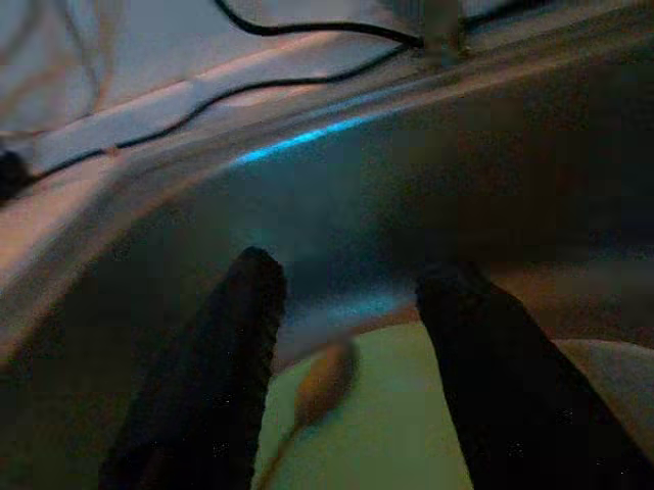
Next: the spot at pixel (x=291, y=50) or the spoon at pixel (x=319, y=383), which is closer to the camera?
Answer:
The spoon at pixel (x=319, y=383)
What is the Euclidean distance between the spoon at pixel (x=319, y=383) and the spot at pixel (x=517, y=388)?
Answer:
Approx. 24.7 cm
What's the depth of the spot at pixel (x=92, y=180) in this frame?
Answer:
Approx. 35.0 cm
